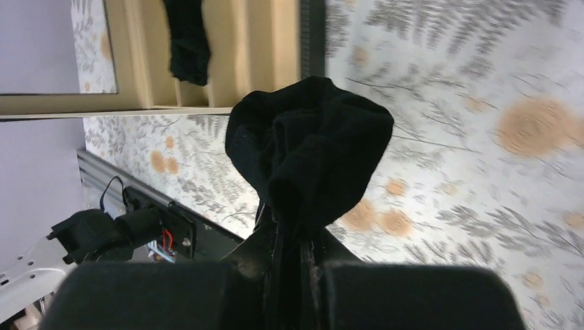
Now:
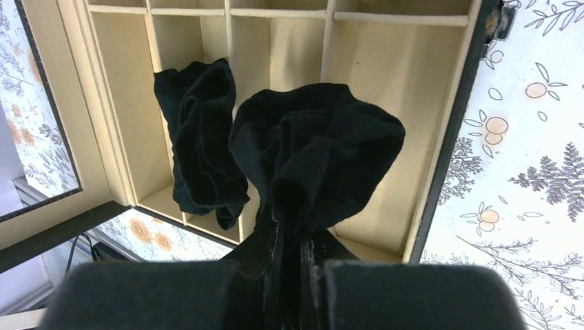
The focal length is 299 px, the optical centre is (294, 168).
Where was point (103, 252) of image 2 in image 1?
[131, 193]
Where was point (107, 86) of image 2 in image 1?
[140, 19]
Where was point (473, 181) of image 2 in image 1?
[346, 31]
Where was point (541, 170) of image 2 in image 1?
[378, 9]
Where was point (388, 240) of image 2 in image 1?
hidden
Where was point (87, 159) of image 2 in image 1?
[124, 72]
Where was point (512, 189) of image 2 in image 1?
[367, 28]
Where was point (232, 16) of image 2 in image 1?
out of view
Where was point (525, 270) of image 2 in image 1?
[390, 89]
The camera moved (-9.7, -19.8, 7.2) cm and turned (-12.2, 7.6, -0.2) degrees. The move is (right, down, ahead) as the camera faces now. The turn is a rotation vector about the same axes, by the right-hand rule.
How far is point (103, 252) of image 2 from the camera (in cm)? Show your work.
In image 1: (131, 193)
Lens distortion: small
With the camera's turn undone = (131, 193) rotated by (12.2, -7.6, 0.2) degrees = (74, 128)
Disparity in y = 128 − 252 = -124 px
Pixels from centre = 128 − 168 = -40 px
Depth = (focal length × move down − pixels from centre × move ahead) / disparity = (299 × (-19.8) − (-40) × 7.2) / (-124) = (-5920.2 − (-288)) / (-124) = -5632.2 / (-124) = 45.4 cm
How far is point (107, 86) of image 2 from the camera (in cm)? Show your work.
In image 1: (140, 19)
Lens distortion: small
With the camera's turn undone = (140, 19) rotated by (12.2, -7.6, 0.2) degrees = (56, -92)
Disparity in y = -92 − 86 = -178 px
Pixels from centre = -92 − 168 = -260 px
Depth = (focal length × move down − pixels from centre × move ahead) / disparity = (299 × (-19.8) − (-260) × 7.2) / (-178) = (-5920.2 − (-1872)) / (-178) = -4048.2 / (-178) = 22.7 cm
